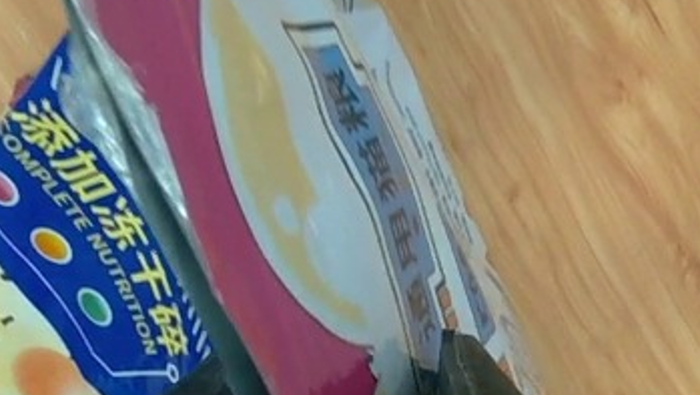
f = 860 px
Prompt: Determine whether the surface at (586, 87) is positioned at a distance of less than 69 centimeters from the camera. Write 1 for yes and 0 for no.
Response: 1

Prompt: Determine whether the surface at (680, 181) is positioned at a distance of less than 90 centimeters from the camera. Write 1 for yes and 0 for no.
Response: 1

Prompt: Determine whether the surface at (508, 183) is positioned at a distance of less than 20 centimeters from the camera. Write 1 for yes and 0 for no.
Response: 0

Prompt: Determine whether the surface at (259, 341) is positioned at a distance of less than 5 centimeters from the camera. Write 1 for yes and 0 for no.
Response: 0

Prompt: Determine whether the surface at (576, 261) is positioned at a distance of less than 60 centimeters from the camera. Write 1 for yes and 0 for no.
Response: 1

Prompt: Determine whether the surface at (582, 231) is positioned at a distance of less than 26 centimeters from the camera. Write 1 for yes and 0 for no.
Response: 0

